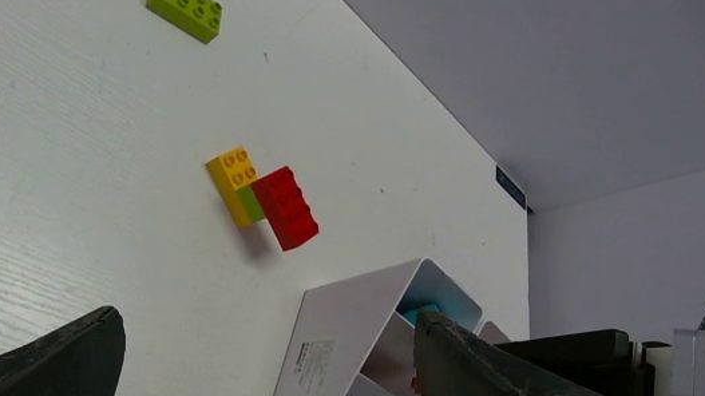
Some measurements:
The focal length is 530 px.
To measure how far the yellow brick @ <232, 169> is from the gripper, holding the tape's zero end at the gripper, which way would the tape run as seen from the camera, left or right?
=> Left.
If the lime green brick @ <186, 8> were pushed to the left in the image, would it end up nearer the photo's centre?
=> No.
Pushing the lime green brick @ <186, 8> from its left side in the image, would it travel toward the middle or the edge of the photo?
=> The middle.
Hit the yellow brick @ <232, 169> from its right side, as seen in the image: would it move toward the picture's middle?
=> No.
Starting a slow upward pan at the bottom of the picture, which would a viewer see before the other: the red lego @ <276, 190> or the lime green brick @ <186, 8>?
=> The red lego.
